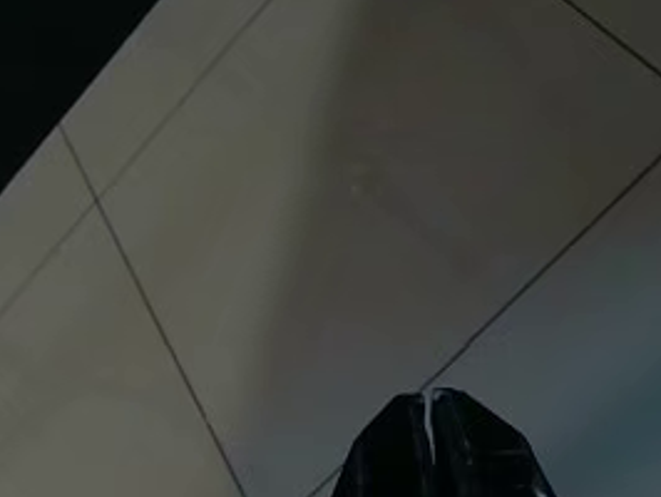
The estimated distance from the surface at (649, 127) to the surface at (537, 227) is 13.5 centimeters.
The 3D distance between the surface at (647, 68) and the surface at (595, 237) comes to 17.1 centimeters.
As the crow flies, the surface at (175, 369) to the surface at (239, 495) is 20.8 centimeters.
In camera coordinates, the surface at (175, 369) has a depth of 123.4 centimeters.
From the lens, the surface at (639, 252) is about 82.4 centimeters away.
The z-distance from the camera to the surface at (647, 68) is 90.1 centimeters.
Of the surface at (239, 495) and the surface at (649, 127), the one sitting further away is the surface at (239, 495).
